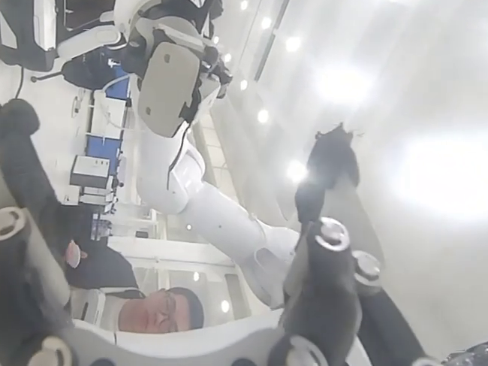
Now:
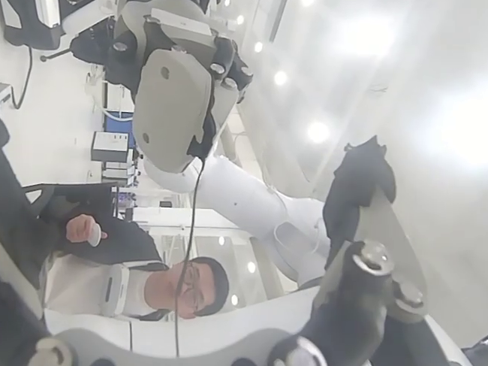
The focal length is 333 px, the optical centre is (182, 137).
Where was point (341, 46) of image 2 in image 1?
[321, 91]
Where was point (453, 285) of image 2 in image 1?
[424, 331]
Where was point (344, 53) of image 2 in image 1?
[325, 97]
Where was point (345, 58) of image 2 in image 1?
[325, 102]
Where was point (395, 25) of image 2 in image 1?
[371, 76]
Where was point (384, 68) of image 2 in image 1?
[361, 113]
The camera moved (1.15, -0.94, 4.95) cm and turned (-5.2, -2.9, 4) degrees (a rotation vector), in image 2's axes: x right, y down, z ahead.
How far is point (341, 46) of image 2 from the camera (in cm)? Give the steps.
Same point in image 1: (321, 91)
Lens distortion: small
Corrected for the turn = (321, 91) rotated by (5.2, 2.9, -4) degrees = (339, 48)
Shift in x = 339 - 341 = -2 px, too small to triangulate
Depth by eye ~ 479.5 cm
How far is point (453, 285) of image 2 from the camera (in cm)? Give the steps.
Same point in image 1: (424, 331)
Lens distortion: small
Corrected for the turn = (424, 331) rotated by (5.2, 2.9, -4) degrees = (451, 282)
Shift in y = 282 - 285 = -3 px, too small to triangulate
Depth by eye ~ 359.1 cm
